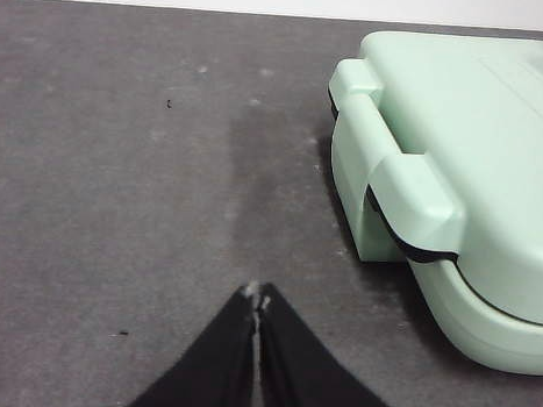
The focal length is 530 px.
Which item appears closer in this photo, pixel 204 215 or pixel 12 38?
pixel 204 215

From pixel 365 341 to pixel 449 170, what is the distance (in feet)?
0.301

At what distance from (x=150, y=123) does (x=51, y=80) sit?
0.381 feet

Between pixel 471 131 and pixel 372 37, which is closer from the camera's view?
pixel 471 131

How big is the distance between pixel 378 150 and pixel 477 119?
0.054 meters

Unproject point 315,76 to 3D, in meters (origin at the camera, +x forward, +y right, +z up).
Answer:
(0.526, 0.044, 0.128)

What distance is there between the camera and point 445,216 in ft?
0.720

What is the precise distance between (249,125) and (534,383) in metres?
0.268

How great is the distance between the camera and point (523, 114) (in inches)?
11.06

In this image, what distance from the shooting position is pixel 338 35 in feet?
2.089

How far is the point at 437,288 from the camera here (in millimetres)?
237

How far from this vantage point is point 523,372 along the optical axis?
0.232 meters

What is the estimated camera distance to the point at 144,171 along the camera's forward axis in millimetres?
358

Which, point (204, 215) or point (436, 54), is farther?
point (436, 54)

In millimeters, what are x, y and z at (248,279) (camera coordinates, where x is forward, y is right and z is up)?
(287, -13, -41)

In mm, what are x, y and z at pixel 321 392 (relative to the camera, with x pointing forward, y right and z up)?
(78, 7, -27)

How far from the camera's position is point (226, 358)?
0.088m

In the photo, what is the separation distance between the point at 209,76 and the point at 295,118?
0.354 ft

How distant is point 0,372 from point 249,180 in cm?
19.0

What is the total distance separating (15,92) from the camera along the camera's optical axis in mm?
430

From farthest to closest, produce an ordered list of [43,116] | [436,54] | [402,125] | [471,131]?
[43,116]
[436,54]
[402,125]
[471,131]

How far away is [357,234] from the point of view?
29.7 centimetres

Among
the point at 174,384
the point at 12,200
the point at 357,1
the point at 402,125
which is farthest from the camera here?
the point at 357,1
